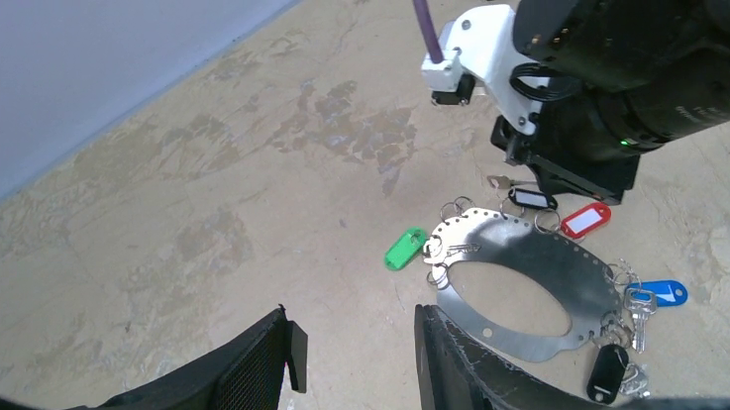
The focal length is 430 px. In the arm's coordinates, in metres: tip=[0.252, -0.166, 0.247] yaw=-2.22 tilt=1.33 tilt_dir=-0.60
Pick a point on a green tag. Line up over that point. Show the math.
Green tag: at (406, 247)
Spot straight below the gripper: (420, 400)
Gap right in the picture: about -0.007 m
Gap up in the picture: about 0.137 m
Picture right, in the arm's axes = (cos(yaw), sin(yaw)) = (cos(-2.22), sin(-2.22)) = (-0.605, -0.797)
Picture up, in the arm's axes = (-sin(yaw), cos(yaw)) = (0.797, -0.605)
Move = gap right * picture right + gap up * picture up = -0.007 * (-0.605, -0.797) + 0.137 * (0.797, -0.605) = (0.113, -0.077) m
New position = tip + move = (0.252, -0.166) + (0.113, -0.077) = (0.365, -0.243) m
Distance to move = sqrt(0.113^2 + (-0.077)^2) = 0.137 m
Already lined up (within 0.02 m)? 0.137 >= 0.02, so no
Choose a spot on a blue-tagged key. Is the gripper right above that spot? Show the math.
Blue-tagged key: at (672, 294)
Spot straight below the gripper: (420, 400)
Gap right in the picture: about 0.213 m
Gap up in the picture: about 0.076 m
Picture right, in the arm's axes = (cos(yaw), sin(yaw)) = (cos(-2.22), sin(-2.22)) = (-0.605, -0.797)
Picture up, in the arm's axes = (-sin(yaw), cos(yaw)) = (0.797, -0.605)
Move = gap right * picture right + gap up * picture up = 0.213 * (-0.605, -0.797) + 0.076 * (0.797, -0.605) = (-0.068, -0.216) m
New position = tip + move = (0.252, -0.166) + (-0.068, -0.216) = (0.184, -0.382) m
Distance to move = sqrt((-0.068)^2 + (-0.216)^2) = 0.226 m
Lined up (within 0.02 m)? 0.226 >= 0.02, so no
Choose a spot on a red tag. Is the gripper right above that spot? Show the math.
Red tag: at (590, 217)
Spot straight below the gripper: (420, 400)
Gap right in the picture: about 0.165 m
Gap up in the picture: about 0.154 m
Picture right, in the arm's axes = (cos(yaw), sin(yaw)) = (cos(-2.22), sin(-2.22)) = (-0.605, -0.797)
Picture up, in the arm's axes = (-sin(yaw), cos(yaw)) = (0.797, -0.605)
Move = gap right * picture right + gap up * picture up = 0.165 * (-0.605, -0.797) + 0.154 * (0.797, -0.605) = (0.023, -0.225) m
New position = tip + move = (0.252, -0.166) + (0.023, -0.225) = (0.275, -0.391) m
Distance to move = sqrt(0.023^2 + (-0.225)^2) = 0.226 m
Lined up (within 0.02 m)? 0.226 >= 0.02, so no
